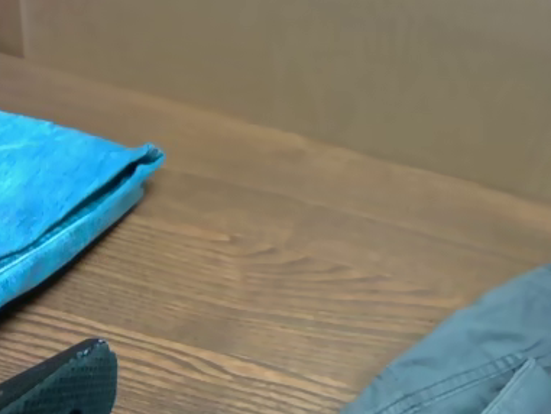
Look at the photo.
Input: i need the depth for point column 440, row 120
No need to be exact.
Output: 57 centimeters
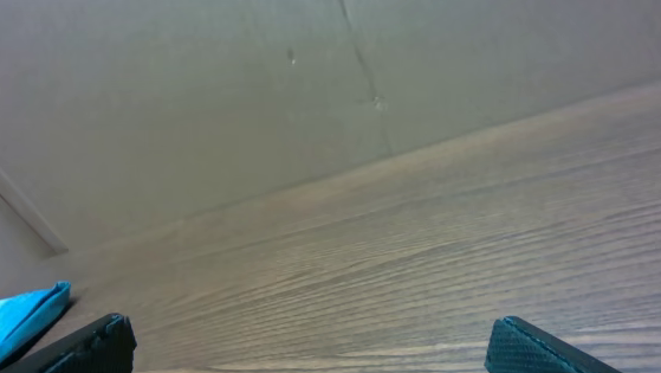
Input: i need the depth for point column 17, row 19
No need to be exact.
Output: 64 centimeters
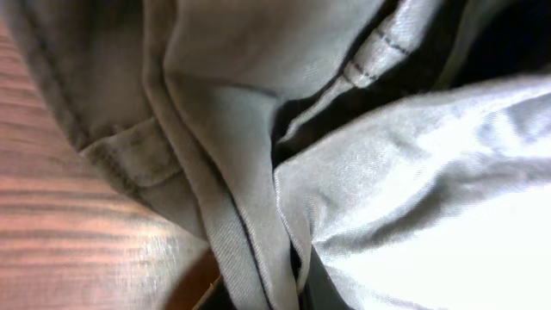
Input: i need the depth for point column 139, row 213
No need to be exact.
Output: 10 centimeters
